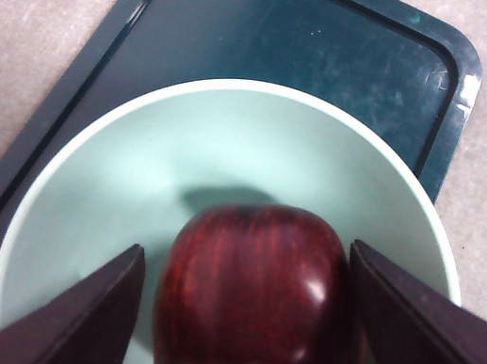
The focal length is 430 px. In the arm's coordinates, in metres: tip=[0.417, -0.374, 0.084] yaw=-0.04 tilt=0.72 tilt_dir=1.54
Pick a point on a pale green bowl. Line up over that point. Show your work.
Pale green bowl: at (224, 142)
Going straight down, the gripper lands at: (252, 254)
Gap right in the image ~ -0.011 m
Gap up in the image ~ 0.044 m
Image right, in the arm's axes = (cos(yaw), sin(yaw)) = (cos(-0.04), sin(-0.04)) = (0.999, -0.040)
Image up, in the arm's axes = (-sin(yaw), cos(yaw)) = (0.040, 0.999)
Move = gap right * image right + gap up * image up = -0.011 * (0.999, -0.040) + 0.044 * (0.040, 0.999) = (-0.009, 0.044) m
Goal = tip + move = (0.417, -0.374) + (-0.009, 0.044) = (0.408, -0.330) m
Distance to move = sqrt((-0.009)**2 + 0.044**2) = 0.045 m
Lined up before moving (within 0.02 m)? 0.045 >= 0.02, so no
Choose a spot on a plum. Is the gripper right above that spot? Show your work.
Plum: at (255, 288)
Going straight down, the gripper lands at: (252, 254)
Gap right in the image ~ 0.000 m
Gap up in the image ~ -0.011 m
Image right, in the arm's axes = (cos(yaw), sin(yaw)) = (cos(-0.04), sin(-0.04)) = (0.999, -0.040)
Image up, in the arm's axes = (-sin(yaw), cos(yaw)) = (0.040, 0.999)
Move = gap right * image right + gap up * image up = 0.000 * (0.999, -0.040) + (-0.011) * (0.040, 0.999) = (0.000, -0.011) m
Goal = tip + move = (0.417, -0.374) + (0.000, -0.011) = (0.417, -0.385) m
Distance to move = sqrt(0.000**2 + (-0.011)**2) = 0.011 m
Lined up (within 0.02 m)? 0.011 < 0.02, so yes
